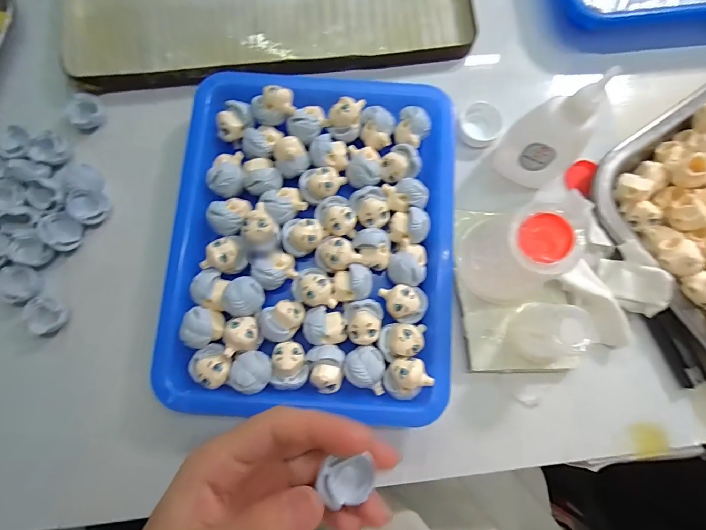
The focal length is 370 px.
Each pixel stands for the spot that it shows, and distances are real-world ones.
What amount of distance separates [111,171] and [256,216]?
0.126 meters

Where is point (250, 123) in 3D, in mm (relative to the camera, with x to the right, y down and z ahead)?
(-70, -96, 254)

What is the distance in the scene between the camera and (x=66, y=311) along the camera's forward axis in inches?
9.54

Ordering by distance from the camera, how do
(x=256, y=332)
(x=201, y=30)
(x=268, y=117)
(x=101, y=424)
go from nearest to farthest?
1. (x=256, y=332)
2. (x=268, y=117)
3. (x=201, y=30)
4. (x=101, y=424)

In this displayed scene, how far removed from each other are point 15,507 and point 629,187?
608 mm

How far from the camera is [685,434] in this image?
0.238 metres

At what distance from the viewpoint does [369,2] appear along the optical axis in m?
0.288

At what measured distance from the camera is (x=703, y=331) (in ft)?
0.765

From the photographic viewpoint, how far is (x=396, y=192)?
9.58 inches

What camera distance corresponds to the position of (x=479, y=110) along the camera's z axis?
0.268 metres

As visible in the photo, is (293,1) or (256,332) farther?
(293,1)

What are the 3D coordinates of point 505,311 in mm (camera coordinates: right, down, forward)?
(99, 30, 244)

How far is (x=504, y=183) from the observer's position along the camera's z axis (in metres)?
0.271

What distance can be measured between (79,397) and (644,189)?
20.77 inches

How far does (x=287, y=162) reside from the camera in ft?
0.801

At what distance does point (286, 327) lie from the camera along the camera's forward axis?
8.88 inches

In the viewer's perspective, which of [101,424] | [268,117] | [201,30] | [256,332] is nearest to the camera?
[256,332]

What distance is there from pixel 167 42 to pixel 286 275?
0.204 m

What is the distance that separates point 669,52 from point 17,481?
0.674 metres

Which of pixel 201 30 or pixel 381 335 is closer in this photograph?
pixel 381 335

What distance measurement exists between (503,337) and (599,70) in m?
0.215

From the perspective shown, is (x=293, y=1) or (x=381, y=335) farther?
(x=293, y=1)

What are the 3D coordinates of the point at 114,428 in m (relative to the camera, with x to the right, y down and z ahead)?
(-0.286, 0.196, 0.449)
